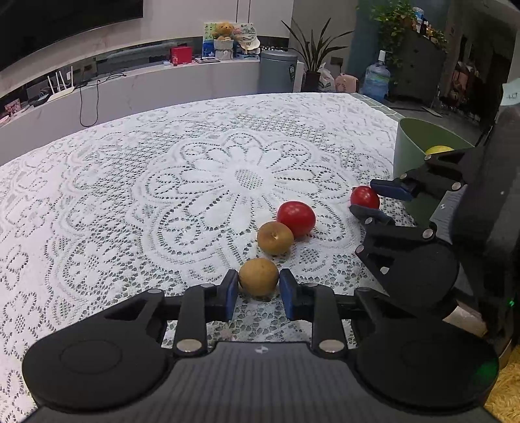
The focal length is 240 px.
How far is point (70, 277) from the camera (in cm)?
15.4
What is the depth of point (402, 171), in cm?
22.0
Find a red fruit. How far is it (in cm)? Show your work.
Pixel: (295, 215)
Opposite edges: (283, 203), (311, 230)
Size in pixels = sqrt((311 - 283)^2 + (230 - 203)^2) = 39 px
True size: about 3.2 cm
Distance = focal length * true size / size in pixels = 240 * 3.2 / 39 = 19.7 cm
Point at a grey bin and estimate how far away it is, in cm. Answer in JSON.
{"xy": [277, 63], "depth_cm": 134.7}
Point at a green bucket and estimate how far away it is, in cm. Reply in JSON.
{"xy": [418, 135], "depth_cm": 27.0}
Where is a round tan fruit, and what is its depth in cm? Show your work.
Pixel: (257, 273)
Opposite edges: (258, 257), (258, 296)
Size in pixels = 296 - 257 = 39 px
True size: about 2.6 cm
Distance = focal length * true size / size in pixels = 240 * 2.6 / 39 = 16.0 cm
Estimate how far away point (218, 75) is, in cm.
143.4
